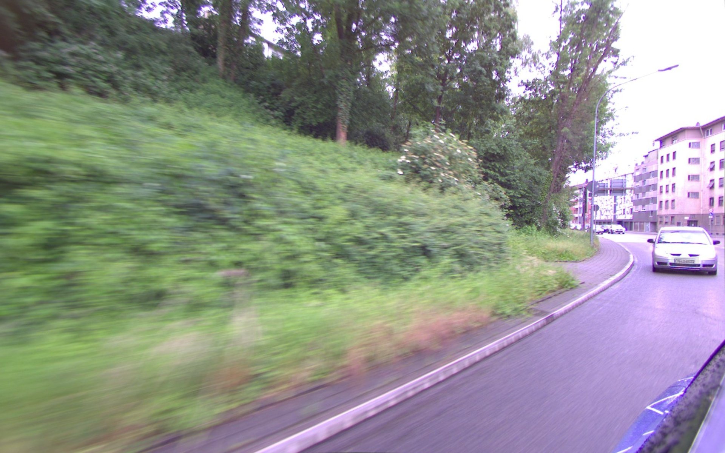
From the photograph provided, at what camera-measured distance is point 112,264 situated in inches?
141

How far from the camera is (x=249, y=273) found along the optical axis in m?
4.46

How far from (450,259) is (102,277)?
4703 mm

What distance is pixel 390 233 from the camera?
5.92 metres

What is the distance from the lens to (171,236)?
406cm

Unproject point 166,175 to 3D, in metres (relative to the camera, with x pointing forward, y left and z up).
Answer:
(4.47, 2.28, 0.53)

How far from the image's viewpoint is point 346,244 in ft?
18.6

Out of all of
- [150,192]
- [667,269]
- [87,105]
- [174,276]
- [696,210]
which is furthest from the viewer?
[696,210]

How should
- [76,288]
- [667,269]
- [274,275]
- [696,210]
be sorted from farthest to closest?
[696,210] → [667,269] → [274,275] → [76,288]

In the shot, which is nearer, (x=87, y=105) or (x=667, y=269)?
(x=87, y=105)

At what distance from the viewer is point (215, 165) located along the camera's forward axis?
15.0ft

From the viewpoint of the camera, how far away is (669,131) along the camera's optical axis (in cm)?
6927

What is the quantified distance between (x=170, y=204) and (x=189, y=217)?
26 centimetres

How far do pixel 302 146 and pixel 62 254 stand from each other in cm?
935

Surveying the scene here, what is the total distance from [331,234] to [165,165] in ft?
8.06

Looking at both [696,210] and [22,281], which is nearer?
[22,281]

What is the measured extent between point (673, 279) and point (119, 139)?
45.0ft

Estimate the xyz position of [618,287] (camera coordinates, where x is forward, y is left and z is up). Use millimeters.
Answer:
(9401, -6550, -1562)

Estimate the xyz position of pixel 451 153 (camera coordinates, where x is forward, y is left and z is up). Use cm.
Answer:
(1395, -348, 245)

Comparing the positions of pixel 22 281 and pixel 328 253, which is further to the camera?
pixel 328 253

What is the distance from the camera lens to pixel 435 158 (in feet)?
45.9

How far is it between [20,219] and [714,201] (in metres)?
85.2

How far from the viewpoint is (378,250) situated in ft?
19.3
